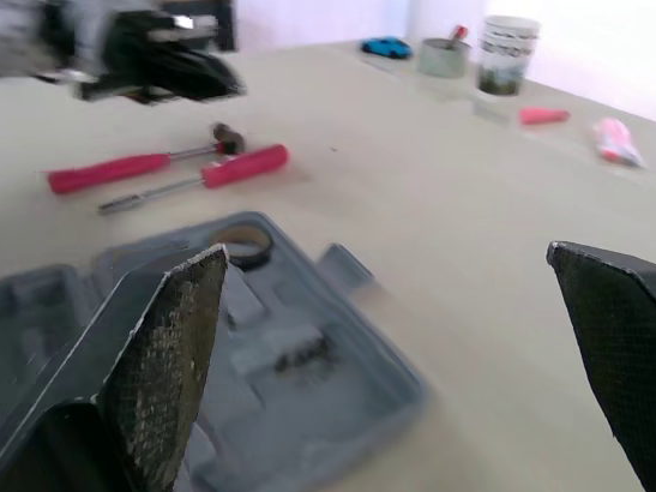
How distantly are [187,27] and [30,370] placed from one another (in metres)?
0.244

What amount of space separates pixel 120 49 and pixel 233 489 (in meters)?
0.268

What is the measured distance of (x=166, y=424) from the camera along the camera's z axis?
6.9 cm

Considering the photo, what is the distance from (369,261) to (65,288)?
19.3 cm

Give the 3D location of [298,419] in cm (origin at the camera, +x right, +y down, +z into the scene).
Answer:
(-1.4, 8.2, 22.5)

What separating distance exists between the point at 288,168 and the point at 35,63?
0.214 metres

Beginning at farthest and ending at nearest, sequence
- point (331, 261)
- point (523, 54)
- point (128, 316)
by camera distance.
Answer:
1. point (523, 54)
2. point (331, 261)
3. point (128, 316)

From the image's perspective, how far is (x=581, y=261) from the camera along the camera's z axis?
86 mm

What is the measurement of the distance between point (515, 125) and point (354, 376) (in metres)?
0.458

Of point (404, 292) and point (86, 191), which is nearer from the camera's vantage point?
point (404, 292)

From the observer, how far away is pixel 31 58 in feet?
1.130

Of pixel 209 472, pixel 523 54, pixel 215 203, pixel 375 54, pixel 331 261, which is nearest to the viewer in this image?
pixel 209 472

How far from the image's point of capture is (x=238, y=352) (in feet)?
0.835

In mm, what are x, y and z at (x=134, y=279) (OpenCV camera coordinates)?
(-29, 5, 73)

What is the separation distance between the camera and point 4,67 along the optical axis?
0.345 metres

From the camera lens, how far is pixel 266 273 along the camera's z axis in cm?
30.6

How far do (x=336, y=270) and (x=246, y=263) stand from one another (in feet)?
0.197

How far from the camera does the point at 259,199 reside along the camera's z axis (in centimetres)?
40.1

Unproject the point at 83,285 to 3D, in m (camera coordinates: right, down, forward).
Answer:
(-0.146, 0.023, 0.285)

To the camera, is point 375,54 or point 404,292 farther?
point 375,54

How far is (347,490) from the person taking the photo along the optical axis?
7.95 inches

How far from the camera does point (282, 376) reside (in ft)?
0.800
